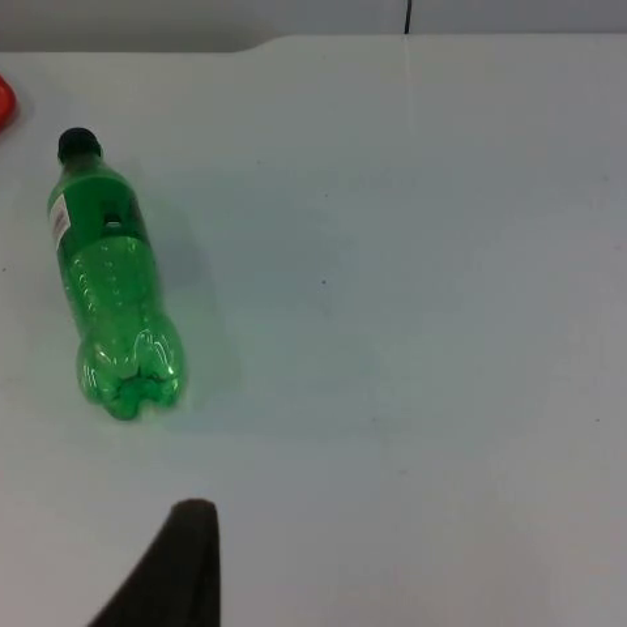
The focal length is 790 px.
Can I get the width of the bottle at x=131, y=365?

5.6 centimeters

